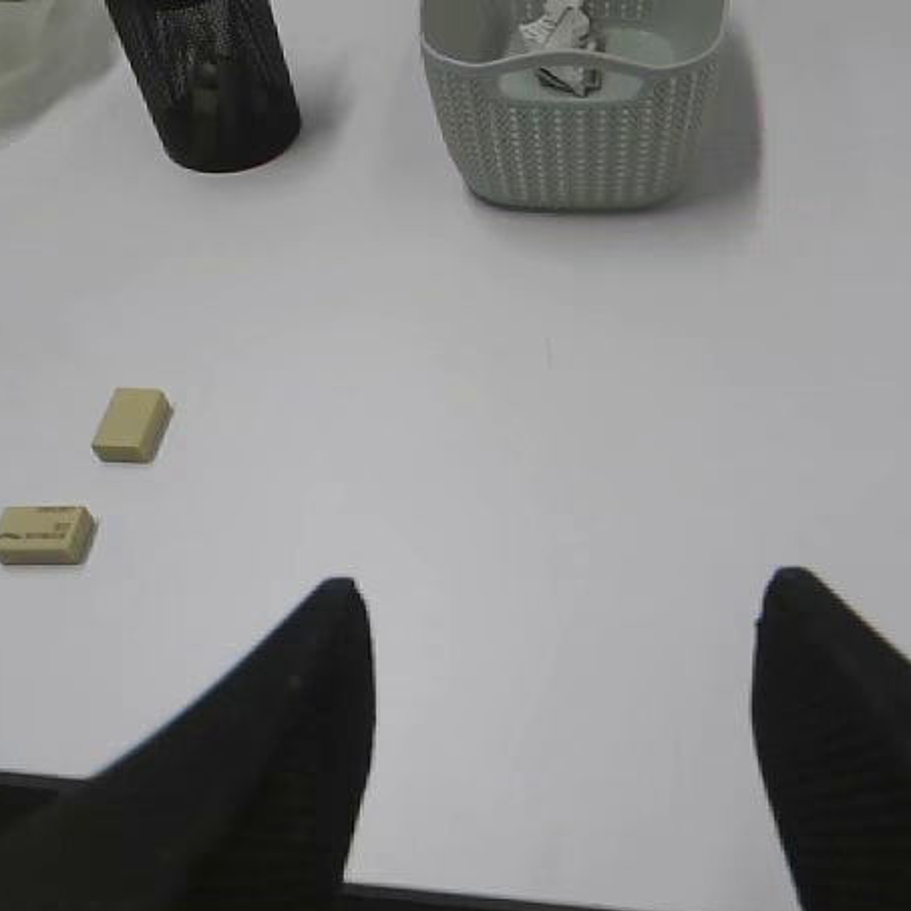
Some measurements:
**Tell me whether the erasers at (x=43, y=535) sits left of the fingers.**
yes

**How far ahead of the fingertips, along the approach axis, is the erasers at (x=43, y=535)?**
24.3 cm.

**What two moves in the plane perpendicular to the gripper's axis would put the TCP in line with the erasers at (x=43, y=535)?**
19.9 cm to the left and 11.8 cm down.

